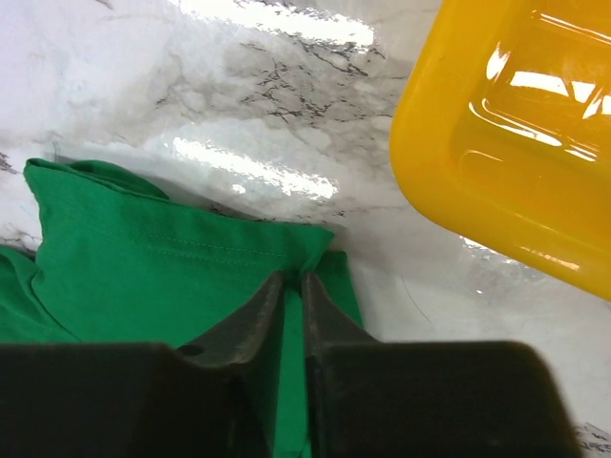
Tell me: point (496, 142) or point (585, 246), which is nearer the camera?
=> Point (585, 246), by the look of it.
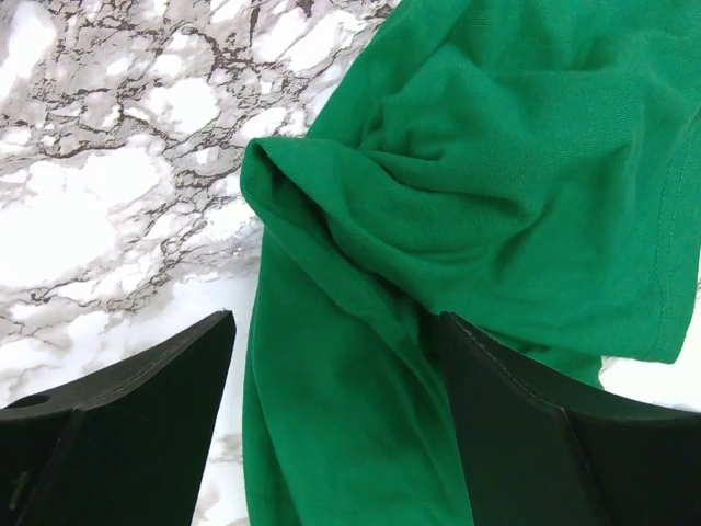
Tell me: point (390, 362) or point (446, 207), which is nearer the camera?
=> Point (446, 207), by the look of it.
